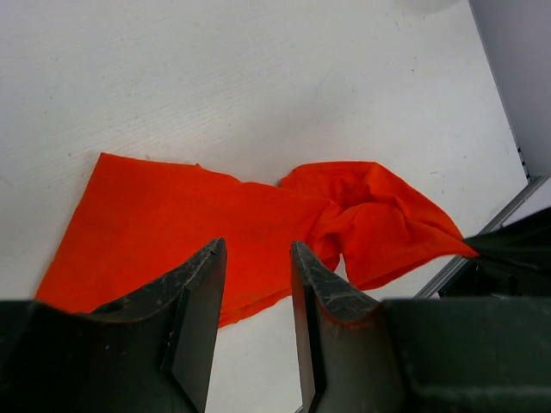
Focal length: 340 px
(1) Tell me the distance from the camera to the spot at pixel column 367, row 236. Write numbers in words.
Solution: thirty-five centimetres
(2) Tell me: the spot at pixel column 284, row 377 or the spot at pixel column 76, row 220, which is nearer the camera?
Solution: the spot at pixel column 76, row 220
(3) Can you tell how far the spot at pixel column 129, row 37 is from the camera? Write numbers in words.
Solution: thirty-four centimetres
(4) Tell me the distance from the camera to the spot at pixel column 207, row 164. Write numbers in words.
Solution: thirty-seven centimetres
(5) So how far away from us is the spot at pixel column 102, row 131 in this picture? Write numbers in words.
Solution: thirty-three centimetres
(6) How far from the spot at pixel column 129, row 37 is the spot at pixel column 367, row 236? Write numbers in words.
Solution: thirty-two centimetres
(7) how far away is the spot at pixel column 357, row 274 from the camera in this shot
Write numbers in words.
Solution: thirty-five centimetres
